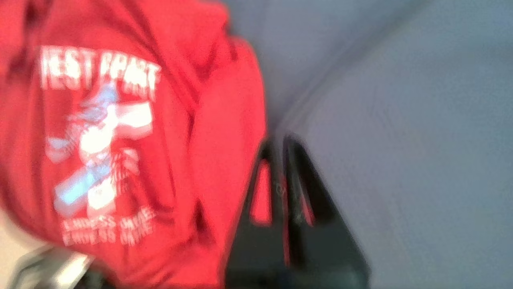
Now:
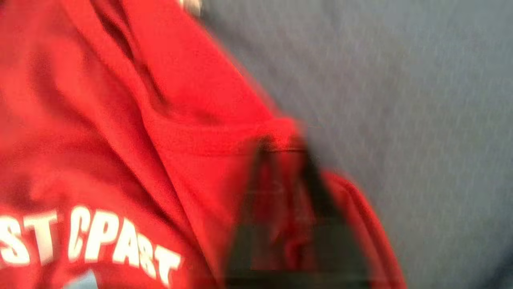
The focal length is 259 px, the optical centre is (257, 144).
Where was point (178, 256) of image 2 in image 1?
[159, 66]
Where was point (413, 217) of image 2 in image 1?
[275, 57]
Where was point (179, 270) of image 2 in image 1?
[159, 72]
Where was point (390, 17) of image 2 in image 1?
out of view
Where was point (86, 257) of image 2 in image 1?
[110, 75]
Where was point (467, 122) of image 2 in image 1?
[300, 11]
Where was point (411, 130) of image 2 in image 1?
[274, 15]
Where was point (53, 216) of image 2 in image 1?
[94, 53]
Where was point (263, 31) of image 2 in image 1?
out of view
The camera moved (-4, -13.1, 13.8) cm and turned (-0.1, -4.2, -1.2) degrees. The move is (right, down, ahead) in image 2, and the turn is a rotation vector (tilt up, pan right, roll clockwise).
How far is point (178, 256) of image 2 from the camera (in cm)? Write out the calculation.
Same point in image 1: (159, 66)
Lens distortion: small
Without the rotation = (159, 66) rotated by (0.1, 4.2, 1.2) degrees = (182, 66)
Shift in y = 66 - 256 = -190 px
Pixels from centre = 66 - 144 = -78 px
Depth = (focal length * move down - pixels from centre * move ahead) / shift = (259 * (-13.1) - (-78) * 13.8) / (-190) = (-3392.9 - (-1076.4)) / (-190) = -2316.5 / (-190) = 12.2 cm
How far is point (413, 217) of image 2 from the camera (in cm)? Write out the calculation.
Same point in image 1: (275, 57)
Lens distortion: small
Without the rotation = (275, 57) rotated by (0.1, 4.2, 1.2) degrees = (296, 56)
Shift in y = 56 - 217 = -161 px
Pixels from centre = 56 - 144 = -88 px
Depth = (focal length * move down - pixels from centre * move ahead) / shift = (259 * (-13.1) - (-88) * 13.8) / (-161) = (-3392.9 - (-1214.4)) / (-161) = -2178.5 / (-161) = 13.5 cm
